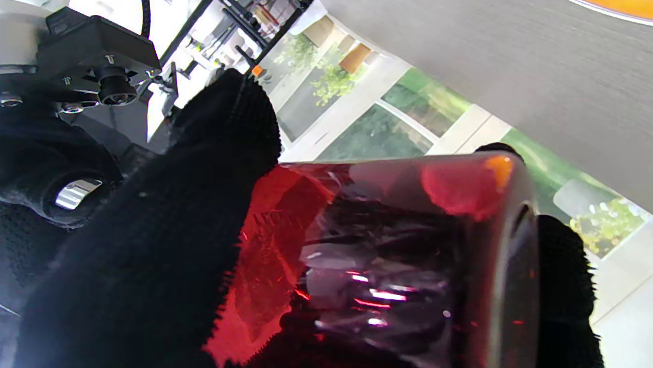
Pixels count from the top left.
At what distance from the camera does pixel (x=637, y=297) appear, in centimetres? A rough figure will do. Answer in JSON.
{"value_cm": 36}

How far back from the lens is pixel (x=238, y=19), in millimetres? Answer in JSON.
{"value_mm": 1999}

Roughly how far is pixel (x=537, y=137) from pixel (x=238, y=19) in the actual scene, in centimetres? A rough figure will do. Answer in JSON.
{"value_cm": 193}

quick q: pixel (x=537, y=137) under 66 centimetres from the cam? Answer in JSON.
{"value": true}

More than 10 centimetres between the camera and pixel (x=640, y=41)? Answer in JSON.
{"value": true}

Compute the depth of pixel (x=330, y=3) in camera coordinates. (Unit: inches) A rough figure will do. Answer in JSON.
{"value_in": 32}

